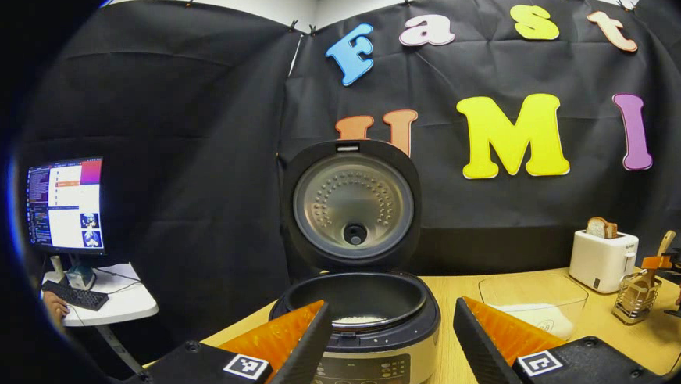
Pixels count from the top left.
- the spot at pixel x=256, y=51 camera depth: 94 centimeters
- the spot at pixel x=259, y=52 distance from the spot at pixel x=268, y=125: 43 centimeters
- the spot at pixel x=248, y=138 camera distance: 97 centimeters
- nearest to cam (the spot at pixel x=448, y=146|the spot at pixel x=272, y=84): the spot at pixel x=448, y=146
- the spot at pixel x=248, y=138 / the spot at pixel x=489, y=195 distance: 92 centimeters
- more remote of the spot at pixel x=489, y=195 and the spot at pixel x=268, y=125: the spot at pixel x=268, y=125
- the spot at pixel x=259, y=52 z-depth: 95 centimeters
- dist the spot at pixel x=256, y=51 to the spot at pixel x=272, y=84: 22 centimeters
